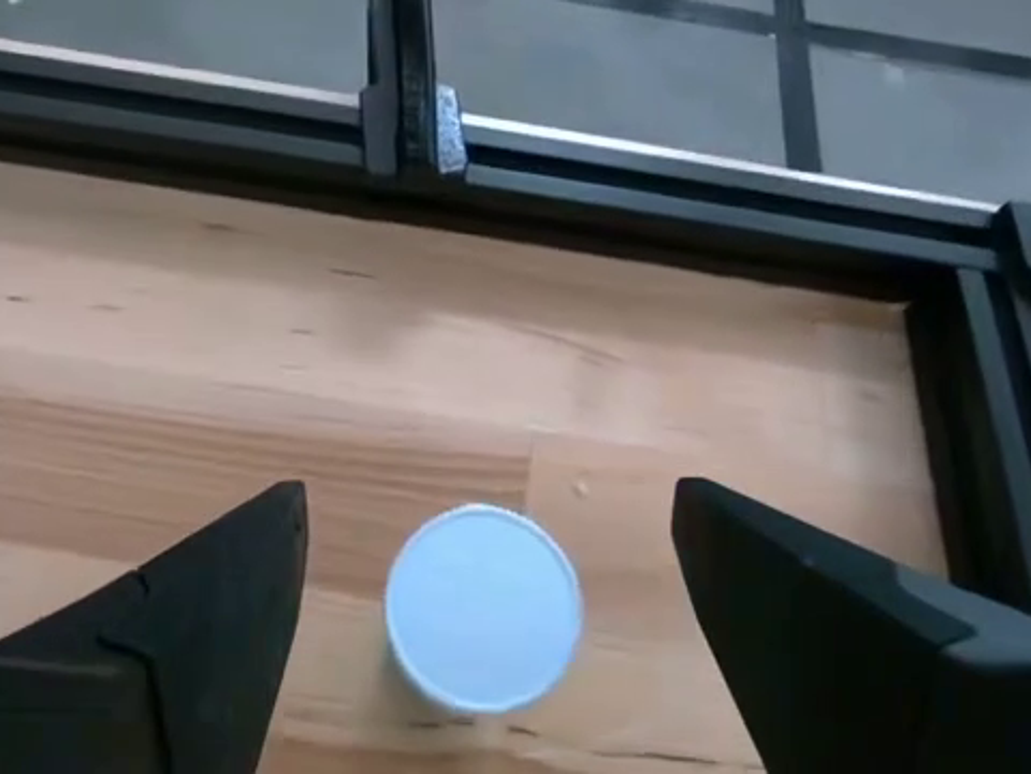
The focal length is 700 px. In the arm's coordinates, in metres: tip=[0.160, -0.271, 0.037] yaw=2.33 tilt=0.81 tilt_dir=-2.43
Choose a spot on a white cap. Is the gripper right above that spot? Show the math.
White cap: at (486, 600)
Going straight down, the gripper lands at: (472, 567)
Offset right in the image ~ -0.005 m (measured parallel to the ground, though from here the point appears right of the landing spot)
Offset up in the image ~ -0.016 m
Image right, in the arm's axes = (cos(yaw), sin(yaw)) = (cos(2.33), sin(2.33)) = (-0.688, 0.725)
Image up, in the arm's axes = (-sin(yaw), cos(yaw)) = (-0.725, -0.688)
Move = offset right * image right + offset up * image up = -0.005 * (-0.688, 0.725) + (-0.016) * (-0.725, -0.688) = (0.015, 0.007) m
Target = tip + move = (0.160, -0.271) + (0.015, 0.007) = (0.175, -0.264) m
Length of the move = sqrt(0.015**2 + 0.007**2) = 0.017 m
Lined up (within 0.02 m)? 0.017 < 0.02, so yes
